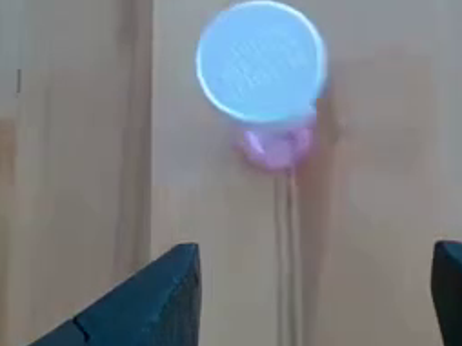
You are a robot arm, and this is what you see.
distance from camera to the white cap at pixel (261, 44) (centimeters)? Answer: Somewhere near 11.7 cm.
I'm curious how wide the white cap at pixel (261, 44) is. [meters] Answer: 0.026 m, roughly.
